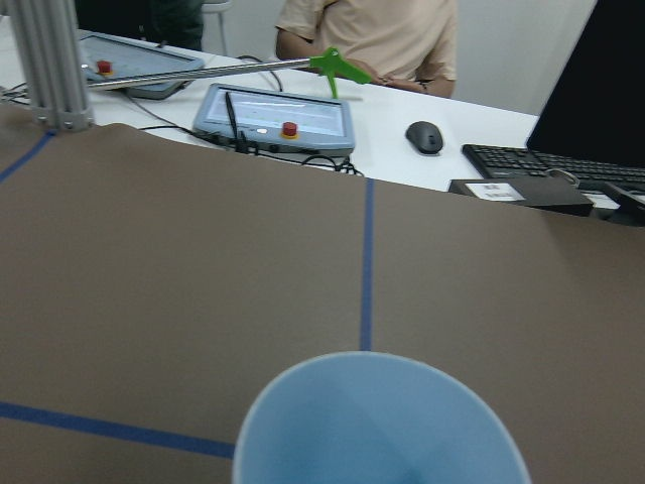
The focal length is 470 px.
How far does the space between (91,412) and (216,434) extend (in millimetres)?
85

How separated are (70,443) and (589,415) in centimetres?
37.9

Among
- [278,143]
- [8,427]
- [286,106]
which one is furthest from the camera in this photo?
[286,106]

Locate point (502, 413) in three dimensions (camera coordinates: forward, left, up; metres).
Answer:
(0.357, -0.138, -0.134)

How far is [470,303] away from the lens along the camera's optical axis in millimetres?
443

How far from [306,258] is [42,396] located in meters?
0.242

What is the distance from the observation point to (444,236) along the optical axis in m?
0.516

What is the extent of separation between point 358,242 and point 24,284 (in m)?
0.303

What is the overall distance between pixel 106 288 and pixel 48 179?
17.7 centimetres

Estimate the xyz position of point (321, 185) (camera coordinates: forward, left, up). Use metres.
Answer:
(0.555, 0.001, 0.066)

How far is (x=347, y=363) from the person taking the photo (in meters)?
0.203

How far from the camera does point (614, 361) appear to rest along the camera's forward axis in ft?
1.359

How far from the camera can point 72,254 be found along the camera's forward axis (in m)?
0.413

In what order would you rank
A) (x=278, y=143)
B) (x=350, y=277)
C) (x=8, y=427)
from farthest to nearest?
(x=278, y=143) > (x=350, y=277) > (x=8, y=427)

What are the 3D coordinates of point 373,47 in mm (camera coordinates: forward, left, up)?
(1192, -130, 494)

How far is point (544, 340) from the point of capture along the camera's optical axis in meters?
0.422

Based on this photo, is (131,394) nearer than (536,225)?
Yes

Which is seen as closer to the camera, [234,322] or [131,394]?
[131,394]

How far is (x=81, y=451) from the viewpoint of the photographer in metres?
0.291

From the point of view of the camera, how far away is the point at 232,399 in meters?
0.332

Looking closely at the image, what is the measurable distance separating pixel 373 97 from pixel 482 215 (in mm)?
510

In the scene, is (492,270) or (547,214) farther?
(547,214)

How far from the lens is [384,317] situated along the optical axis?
0.414m
